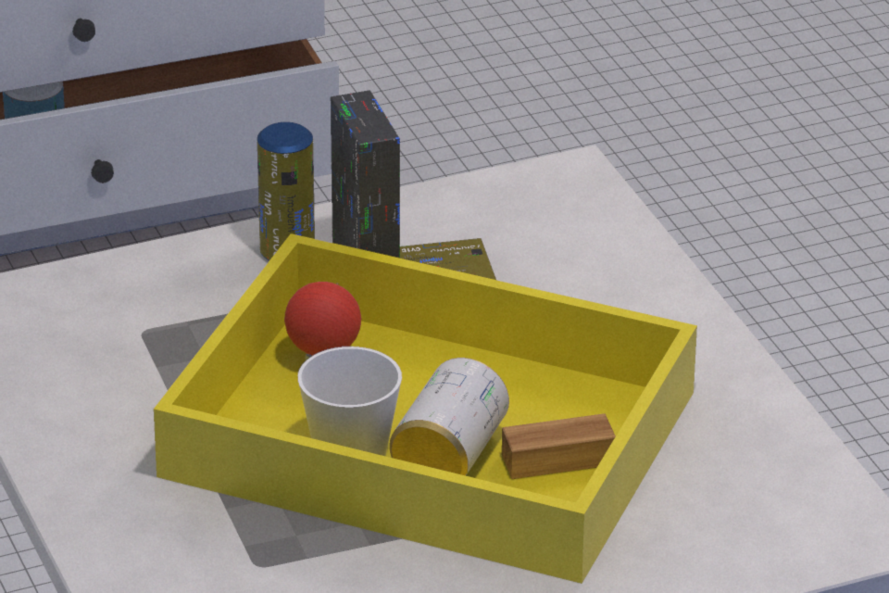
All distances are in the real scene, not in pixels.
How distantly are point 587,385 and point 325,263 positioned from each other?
274 millimetres

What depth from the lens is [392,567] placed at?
320.5cm

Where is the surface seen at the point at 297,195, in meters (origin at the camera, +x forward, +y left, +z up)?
(3.541, 0.139, 0.096)

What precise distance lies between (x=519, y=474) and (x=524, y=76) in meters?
1.920

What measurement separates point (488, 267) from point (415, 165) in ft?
4.750

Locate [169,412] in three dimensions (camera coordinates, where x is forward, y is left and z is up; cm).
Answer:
(326.1, 23.9, -10.1)

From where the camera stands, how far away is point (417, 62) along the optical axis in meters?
5.194

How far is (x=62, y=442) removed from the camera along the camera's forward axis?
3.351m

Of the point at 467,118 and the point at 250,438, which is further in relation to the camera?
the point at 467,118

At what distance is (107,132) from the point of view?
448.2cm

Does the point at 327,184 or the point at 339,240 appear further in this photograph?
the point at 327,184

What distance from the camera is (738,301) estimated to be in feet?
15.463

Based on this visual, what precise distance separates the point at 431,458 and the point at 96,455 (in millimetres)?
306

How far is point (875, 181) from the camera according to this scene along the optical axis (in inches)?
194.80

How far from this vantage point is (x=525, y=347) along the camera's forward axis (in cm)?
344.9

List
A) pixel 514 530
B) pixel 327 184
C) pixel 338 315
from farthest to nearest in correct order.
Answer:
1. pixel 327 184
2. pixel 338 315
3. pixel 514 530

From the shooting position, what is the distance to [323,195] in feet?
16.111
